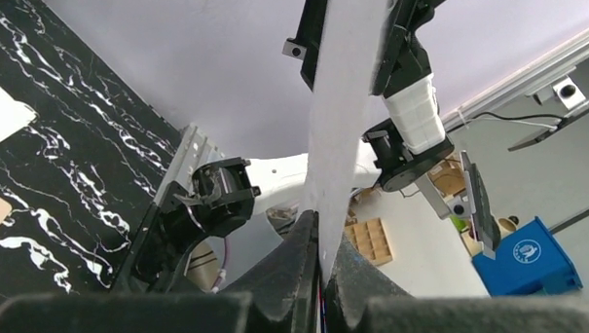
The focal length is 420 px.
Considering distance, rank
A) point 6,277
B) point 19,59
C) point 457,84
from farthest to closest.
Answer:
point 457,84
point 19,59
point 6,277

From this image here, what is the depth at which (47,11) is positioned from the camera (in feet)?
2.176

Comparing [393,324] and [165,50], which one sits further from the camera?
[165,50]

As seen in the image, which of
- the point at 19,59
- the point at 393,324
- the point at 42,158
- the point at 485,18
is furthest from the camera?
the point at 485,18

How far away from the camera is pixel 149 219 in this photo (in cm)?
59.7

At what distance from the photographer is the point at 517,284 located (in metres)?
2.277

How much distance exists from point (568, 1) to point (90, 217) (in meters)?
0.831

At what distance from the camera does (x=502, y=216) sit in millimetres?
2887

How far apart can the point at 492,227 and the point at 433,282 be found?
1976mm

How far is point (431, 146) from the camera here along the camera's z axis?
1.931ft

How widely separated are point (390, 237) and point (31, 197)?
2.893 m

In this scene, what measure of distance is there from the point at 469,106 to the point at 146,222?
60.8cm

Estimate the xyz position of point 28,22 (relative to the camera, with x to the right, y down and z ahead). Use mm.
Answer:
(-372, -202, 614)

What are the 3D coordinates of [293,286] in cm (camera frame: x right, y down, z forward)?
(0.0, 2.3, 8.0)

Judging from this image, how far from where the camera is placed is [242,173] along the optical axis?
56.1 cm

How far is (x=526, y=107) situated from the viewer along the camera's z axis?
809 millimetres

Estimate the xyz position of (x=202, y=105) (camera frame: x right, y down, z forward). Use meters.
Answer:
(-0.174, -0.117, 0.825)

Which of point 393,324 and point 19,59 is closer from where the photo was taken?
point 393,324

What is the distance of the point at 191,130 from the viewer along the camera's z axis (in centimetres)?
83.2

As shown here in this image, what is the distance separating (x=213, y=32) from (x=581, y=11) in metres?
0.661

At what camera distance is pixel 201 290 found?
0.613 meters

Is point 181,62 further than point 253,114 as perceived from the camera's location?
No

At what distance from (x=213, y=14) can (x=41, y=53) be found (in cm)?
27.0
